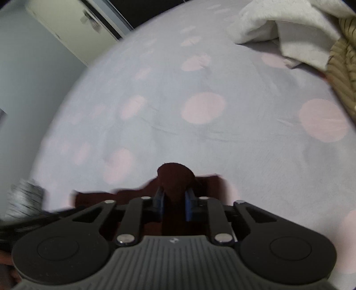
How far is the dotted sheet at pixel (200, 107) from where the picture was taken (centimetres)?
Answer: about 25.6 cm
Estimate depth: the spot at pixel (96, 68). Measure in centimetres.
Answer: about 94.8 cm
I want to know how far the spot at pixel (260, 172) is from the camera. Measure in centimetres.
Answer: about 16.3 cm
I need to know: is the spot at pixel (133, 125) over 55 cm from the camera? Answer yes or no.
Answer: no
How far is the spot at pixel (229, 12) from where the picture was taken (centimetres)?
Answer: about 41.9 cm
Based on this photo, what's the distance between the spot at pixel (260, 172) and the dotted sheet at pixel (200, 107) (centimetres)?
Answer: about 14.2 cm
